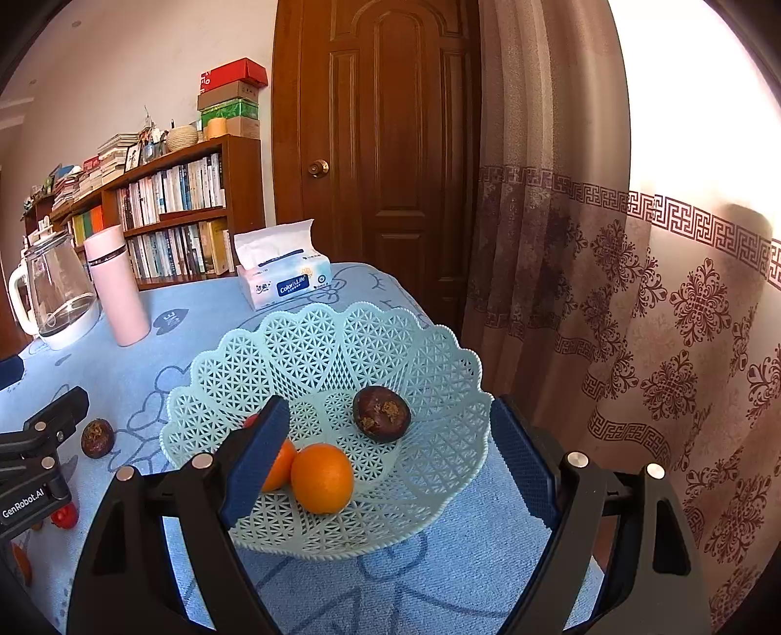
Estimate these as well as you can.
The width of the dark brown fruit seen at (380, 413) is 4.2 cm.
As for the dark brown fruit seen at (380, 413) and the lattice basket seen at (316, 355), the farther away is the lattice basket.
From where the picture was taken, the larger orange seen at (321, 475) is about 14.4 cm away.
